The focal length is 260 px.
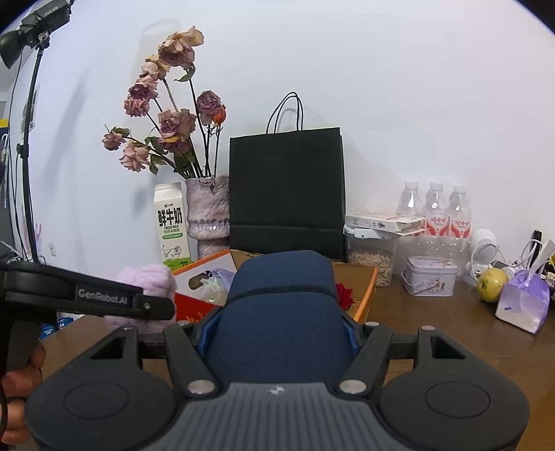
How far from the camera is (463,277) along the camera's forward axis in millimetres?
498

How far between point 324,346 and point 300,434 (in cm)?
5.3

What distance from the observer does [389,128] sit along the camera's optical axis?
1.674ft

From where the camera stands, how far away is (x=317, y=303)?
11.2cm

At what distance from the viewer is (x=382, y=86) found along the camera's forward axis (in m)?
0.484

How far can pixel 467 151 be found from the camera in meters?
0.458

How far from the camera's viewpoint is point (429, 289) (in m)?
0.446

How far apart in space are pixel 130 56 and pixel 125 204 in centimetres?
60.0

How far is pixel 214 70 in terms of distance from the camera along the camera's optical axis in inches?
23.28

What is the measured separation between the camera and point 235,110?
1.996 ft

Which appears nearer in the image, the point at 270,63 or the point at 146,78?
the point at 146,78

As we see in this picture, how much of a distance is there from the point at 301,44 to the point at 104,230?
0.976m

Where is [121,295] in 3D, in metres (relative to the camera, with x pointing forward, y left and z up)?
(0.130, 0.093, -0.027)

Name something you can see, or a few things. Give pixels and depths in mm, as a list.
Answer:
- flowers [167,115]: 438 mm
- white wall [399,87]: 471 mm

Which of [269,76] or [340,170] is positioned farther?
[269,76]

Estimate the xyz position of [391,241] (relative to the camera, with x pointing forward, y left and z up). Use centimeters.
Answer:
(48.0, -22.5, 1.8)

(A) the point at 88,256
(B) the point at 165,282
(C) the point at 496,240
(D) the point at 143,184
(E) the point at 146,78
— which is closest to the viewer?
(B) the point at 165,282

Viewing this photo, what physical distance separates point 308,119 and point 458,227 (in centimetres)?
43.2
